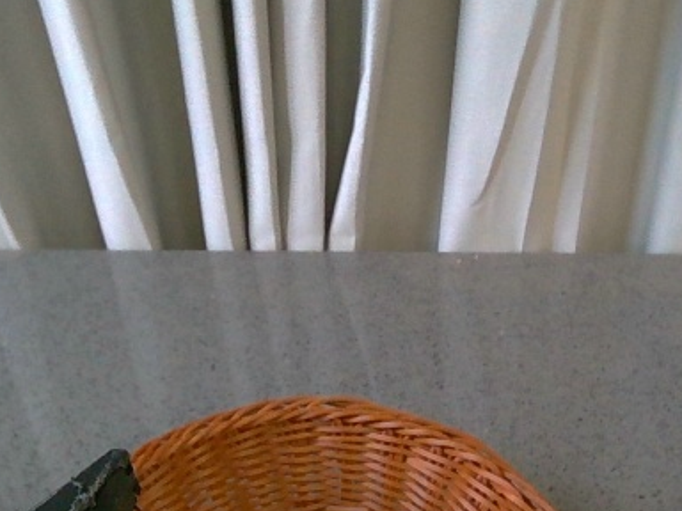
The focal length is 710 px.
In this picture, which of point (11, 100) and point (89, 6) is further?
point (11, 100)

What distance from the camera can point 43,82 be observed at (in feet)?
2.088

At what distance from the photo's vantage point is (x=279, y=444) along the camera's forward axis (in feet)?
1.171

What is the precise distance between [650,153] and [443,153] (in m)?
0.173

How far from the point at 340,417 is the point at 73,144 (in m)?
0.431

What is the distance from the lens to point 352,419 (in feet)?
1.154

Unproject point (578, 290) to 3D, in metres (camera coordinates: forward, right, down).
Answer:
(0.578, 0.197, 0.029)

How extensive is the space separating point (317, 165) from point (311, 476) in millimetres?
310

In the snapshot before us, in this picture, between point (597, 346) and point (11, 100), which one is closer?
point (597, 346)

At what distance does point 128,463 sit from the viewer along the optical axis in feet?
0.315

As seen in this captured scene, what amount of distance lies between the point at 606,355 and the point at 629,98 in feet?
0.691

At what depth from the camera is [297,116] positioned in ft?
1.911

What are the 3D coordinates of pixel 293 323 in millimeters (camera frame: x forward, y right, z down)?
(549, -36, 53)

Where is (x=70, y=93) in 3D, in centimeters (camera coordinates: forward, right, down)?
(59.9, -22.1, -13.2)

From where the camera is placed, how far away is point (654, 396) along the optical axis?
453 millimetres

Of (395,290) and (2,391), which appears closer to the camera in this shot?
(2,391)

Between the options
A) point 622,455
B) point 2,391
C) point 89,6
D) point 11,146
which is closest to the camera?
point 622,455

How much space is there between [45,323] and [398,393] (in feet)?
0.950

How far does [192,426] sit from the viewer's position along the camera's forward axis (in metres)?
0.353

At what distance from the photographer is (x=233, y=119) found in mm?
612

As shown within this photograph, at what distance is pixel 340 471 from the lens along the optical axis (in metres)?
0.359

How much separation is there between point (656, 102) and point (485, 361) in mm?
257

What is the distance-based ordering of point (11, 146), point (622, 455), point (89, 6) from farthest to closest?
point (11, 146)
point (89, 6)
point (622, 455)
